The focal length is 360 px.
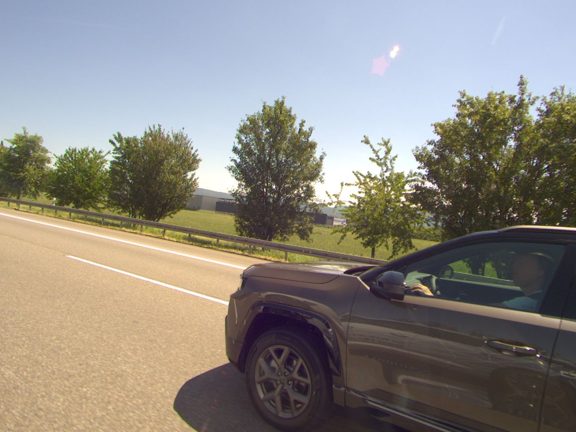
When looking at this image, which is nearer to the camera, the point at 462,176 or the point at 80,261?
the point at 80,261

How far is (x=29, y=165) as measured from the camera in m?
39.7

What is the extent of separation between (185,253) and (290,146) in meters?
9.42

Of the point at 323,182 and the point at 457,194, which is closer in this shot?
the point at 457,194

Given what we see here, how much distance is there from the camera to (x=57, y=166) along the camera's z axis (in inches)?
1393

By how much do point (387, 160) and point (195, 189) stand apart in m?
14.6

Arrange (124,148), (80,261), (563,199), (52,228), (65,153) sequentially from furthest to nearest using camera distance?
(65,153) → (124,148) → (52,228) → (563,199) → (80,261)

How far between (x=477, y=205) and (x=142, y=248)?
13586mm

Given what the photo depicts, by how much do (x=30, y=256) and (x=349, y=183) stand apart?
13527mm

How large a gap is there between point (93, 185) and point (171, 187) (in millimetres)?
13269

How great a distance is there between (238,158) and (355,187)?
7.68 m

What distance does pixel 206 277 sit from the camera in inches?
345

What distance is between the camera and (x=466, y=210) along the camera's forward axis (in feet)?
51.2

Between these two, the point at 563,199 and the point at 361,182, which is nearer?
the point at 563,199

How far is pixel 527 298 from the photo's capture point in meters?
3.10

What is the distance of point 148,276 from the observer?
7.99m

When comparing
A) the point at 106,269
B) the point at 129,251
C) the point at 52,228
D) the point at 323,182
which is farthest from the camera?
the point at 323,182

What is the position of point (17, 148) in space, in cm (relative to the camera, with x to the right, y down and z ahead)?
(-2894, -699, 3914)

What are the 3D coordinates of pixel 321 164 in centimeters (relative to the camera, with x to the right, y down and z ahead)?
(196, -286, 2070)

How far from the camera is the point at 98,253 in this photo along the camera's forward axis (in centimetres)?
1061

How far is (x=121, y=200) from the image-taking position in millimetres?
27976

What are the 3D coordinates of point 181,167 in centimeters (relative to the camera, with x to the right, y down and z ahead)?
(-773, -336, 2613)

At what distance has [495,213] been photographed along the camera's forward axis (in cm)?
1543
